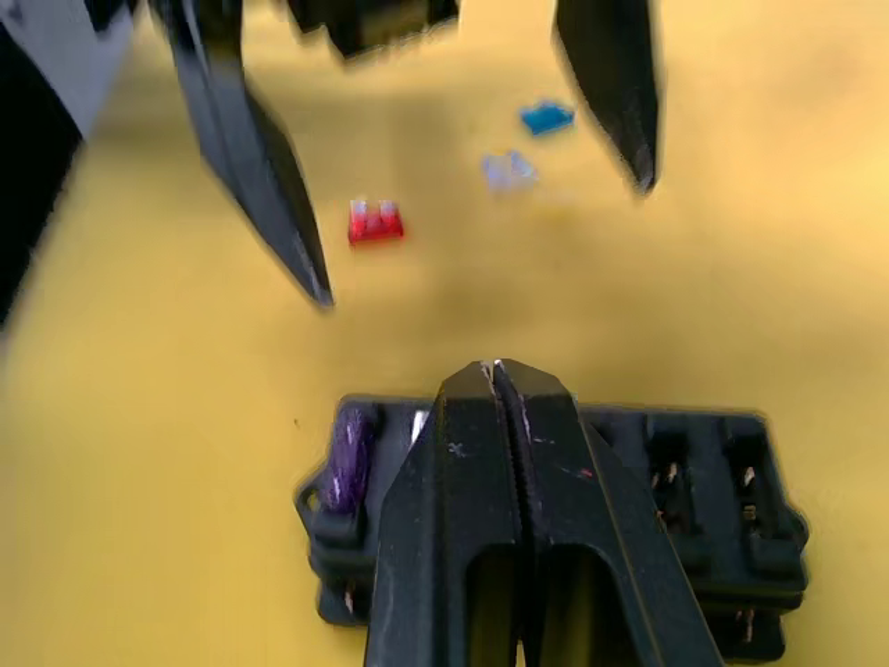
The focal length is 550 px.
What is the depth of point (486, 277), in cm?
16.6
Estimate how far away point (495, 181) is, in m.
0.189
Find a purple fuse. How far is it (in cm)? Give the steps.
Location: (343, 487)
Endpoints: (338, 513), (359, 408)
Size in pixels = √((359 - 338)² + (513 - 408)²) = 107 px
Real size ≈ 2.2 cm
Depth = focal length × real size / size in pixels = 550 × 2.2 / 107 = 11.3 cm
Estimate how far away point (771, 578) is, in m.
0.097
